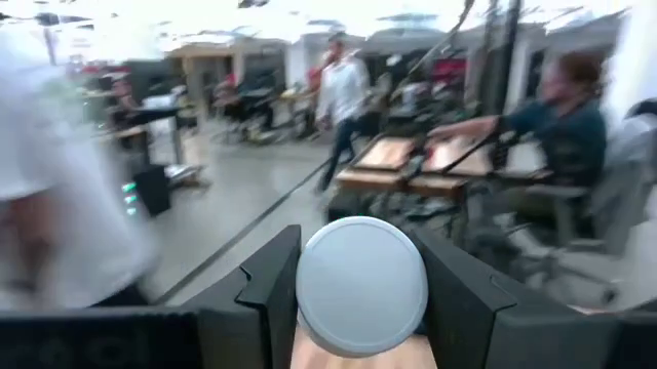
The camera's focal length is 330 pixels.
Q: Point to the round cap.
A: (360, 287)
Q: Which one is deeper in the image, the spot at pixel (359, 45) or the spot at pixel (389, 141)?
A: The spot at pixel (359, 45)
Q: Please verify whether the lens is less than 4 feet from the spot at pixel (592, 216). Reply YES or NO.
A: NO
